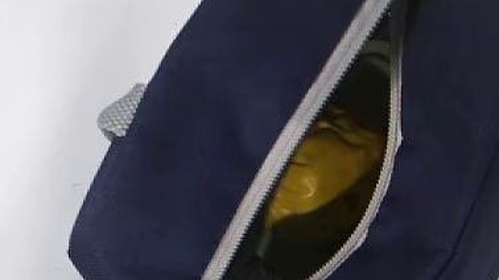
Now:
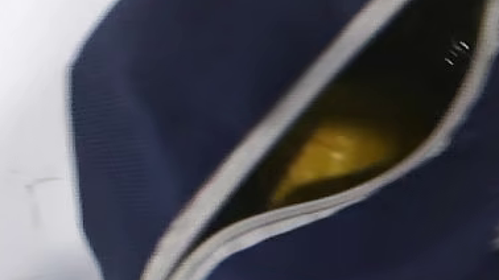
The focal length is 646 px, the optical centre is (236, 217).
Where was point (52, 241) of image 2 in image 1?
hidden
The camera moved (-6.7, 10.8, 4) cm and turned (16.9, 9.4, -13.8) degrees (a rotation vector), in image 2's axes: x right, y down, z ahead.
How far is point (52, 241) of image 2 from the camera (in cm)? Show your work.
Same point in image 1: hidden, so can't triangulate
Depth: about 36.9 cm
